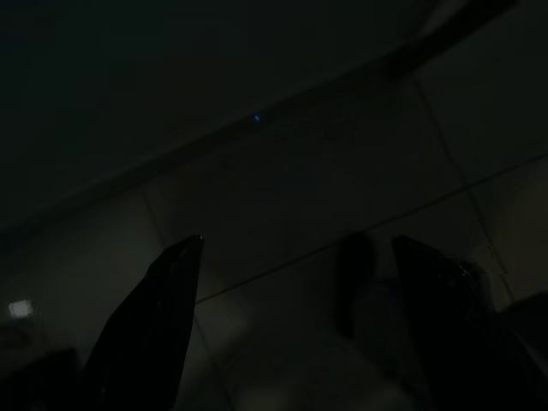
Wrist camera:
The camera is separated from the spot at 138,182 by 66.2 cm.
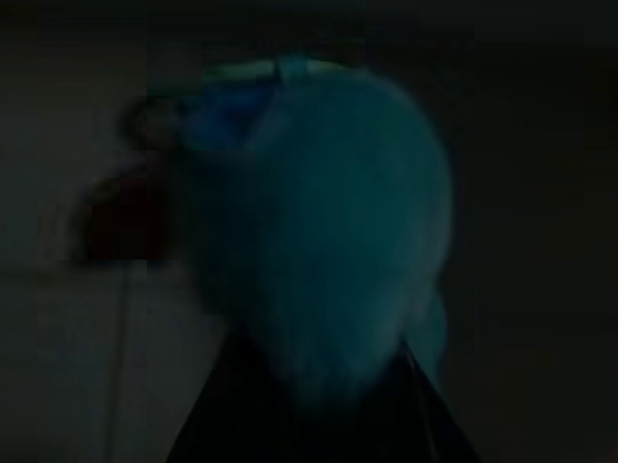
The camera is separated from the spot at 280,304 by 7.4 cm.
